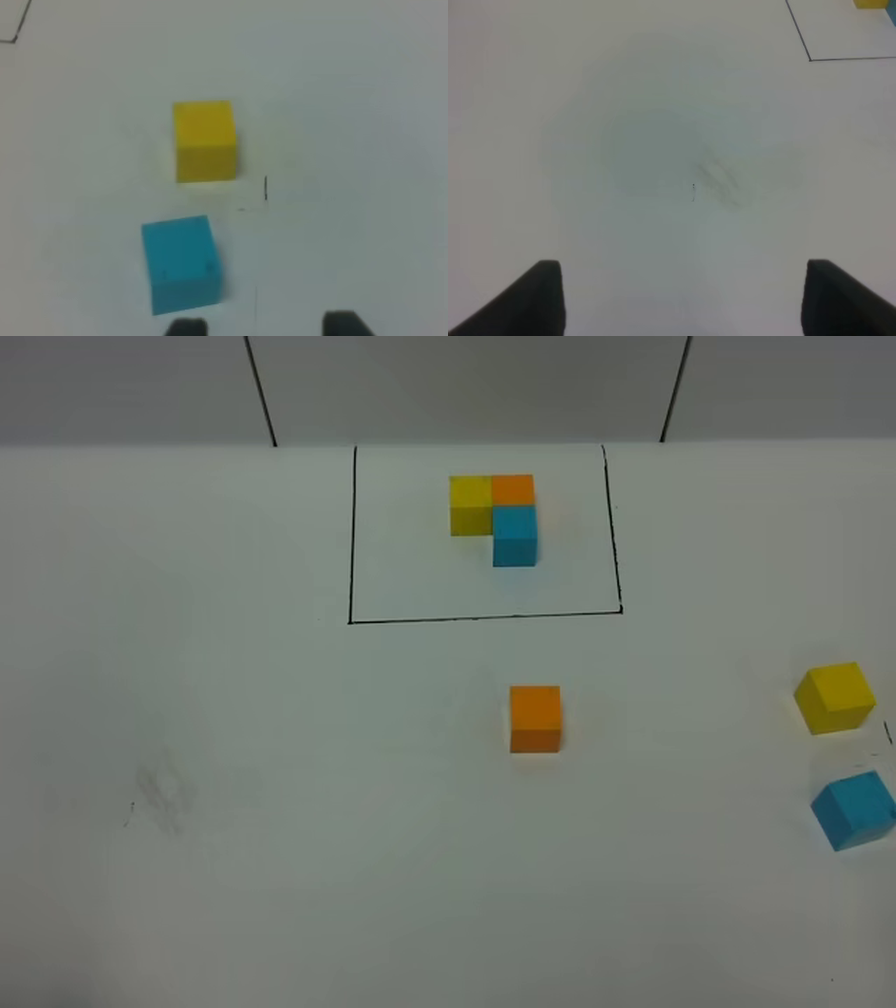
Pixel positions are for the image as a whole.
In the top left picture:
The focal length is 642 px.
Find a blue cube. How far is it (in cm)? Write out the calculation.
Location: (181, 263)
Edges: (177, 218), (190, 308)
Size in the image = sqrt((190 - 177)^2 + (308 - 218)^2) = 91 px
Real size: about 5.3 cm
Distance from the camera = focal length * real size / size in the image = 642 * 5.3 / 91 = 37.4 cm
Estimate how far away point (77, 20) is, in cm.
54.4
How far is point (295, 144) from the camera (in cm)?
47.8
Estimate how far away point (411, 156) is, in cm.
48.1
